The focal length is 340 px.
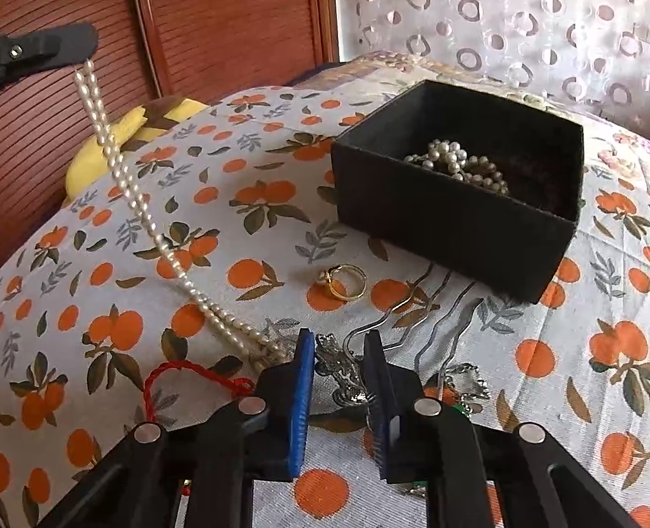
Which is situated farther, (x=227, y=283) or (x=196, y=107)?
(x=196, y=107)

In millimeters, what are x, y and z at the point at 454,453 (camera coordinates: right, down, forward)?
(26, 40, 59)

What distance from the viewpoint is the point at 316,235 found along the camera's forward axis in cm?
20.5

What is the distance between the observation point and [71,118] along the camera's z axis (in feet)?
1.950

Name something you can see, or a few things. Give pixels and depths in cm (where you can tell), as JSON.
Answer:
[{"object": "open black square cardboard box", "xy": [447, 227], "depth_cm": 15.7}, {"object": "silver ornate hairpin", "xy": [341, 371], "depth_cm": 14.0}, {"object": "orange-print bedspread", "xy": [618, 410]}, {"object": "small gold ring", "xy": [348, 280]}, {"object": "thin red cord", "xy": [186, 365]}, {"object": "long cream pearl necklace", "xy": [141, 210]}]

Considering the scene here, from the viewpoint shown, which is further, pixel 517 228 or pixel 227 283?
pixel 227 283

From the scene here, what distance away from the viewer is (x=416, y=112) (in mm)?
230

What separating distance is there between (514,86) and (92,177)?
2.066 meters

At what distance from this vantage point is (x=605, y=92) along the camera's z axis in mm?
1224

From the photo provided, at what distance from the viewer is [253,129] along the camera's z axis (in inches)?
12.60

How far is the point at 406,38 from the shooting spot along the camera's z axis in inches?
68.95

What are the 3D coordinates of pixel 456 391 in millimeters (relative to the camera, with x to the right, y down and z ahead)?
(56, 55, 132)

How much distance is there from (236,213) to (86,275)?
4.87 inches

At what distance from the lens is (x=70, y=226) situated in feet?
0.830

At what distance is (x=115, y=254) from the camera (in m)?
0.218

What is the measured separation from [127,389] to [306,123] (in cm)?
27.6

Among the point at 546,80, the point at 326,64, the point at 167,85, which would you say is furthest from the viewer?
the point at 546,80

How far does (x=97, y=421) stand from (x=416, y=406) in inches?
6.24
